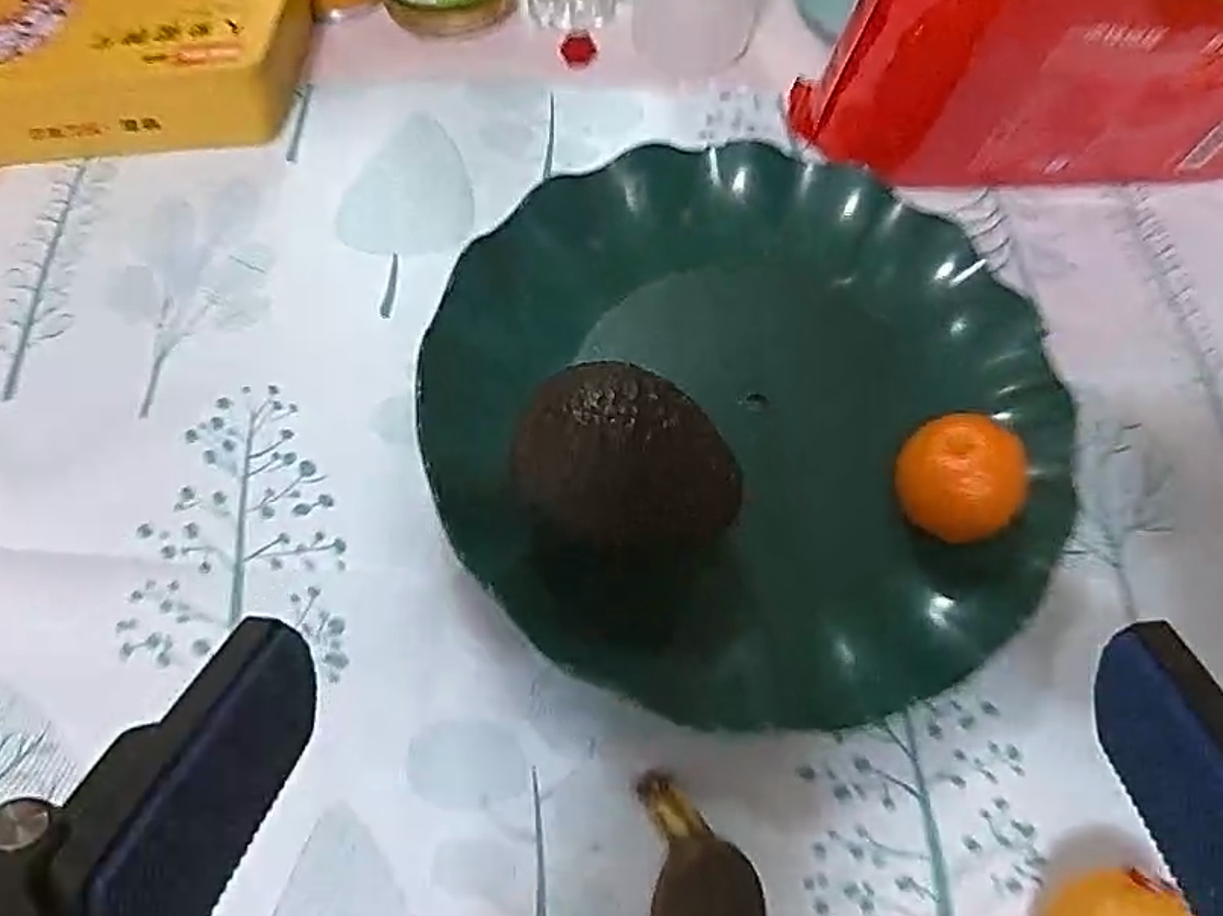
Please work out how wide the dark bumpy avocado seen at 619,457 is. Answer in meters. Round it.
0.07 m
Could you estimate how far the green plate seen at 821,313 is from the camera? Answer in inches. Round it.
14 in
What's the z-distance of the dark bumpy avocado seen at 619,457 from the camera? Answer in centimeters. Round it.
27 cm
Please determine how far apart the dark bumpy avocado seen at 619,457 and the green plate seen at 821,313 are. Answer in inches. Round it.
5 in
